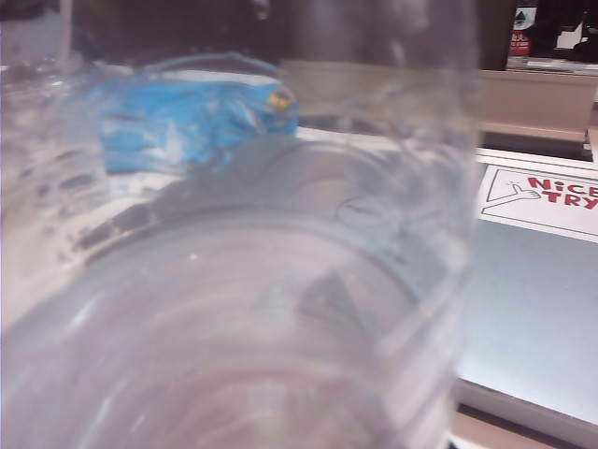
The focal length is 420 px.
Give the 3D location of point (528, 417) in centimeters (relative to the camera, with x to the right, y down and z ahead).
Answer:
(8.6, 7.5, 16.4)

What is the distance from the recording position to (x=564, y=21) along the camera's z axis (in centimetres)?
122.8

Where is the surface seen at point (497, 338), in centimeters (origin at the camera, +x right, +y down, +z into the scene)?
(8.5, 5.1, 18.9)

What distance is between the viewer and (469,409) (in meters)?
0.183

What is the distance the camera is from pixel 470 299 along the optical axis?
21.1 centimetres

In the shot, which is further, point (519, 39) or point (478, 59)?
point (519, 39)

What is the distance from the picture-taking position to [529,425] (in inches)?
6.56

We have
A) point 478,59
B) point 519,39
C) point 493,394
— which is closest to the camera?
point 493,394

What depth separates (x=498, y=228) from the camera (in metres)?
0.262

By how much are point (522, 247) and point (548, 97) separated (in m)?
0.280

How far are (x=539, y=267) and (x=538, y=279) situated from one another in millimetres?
11

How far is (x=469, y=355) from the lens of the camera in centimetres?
18.1

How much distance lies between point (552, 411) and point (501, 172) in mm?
209

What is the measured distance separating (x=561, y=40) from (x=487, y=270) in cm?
134.5

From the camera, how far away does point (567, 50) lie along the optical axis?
4.136ft

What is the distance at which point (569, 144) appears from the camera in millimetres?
426

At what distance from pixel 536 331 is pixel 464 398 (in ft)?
0.154

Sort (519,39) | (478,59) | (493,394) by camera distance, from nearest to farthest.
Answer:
(493,394) < (478,59) < (519,39)

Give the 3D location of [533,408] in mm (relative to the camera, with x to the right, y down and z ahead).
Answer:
(87, 70, 162)

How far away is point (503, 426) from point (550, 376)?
2.9 centimetres

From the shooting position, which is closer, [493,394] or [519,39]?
[493,394]

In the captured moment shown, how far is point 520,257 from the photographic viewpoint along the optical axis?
23.7cm
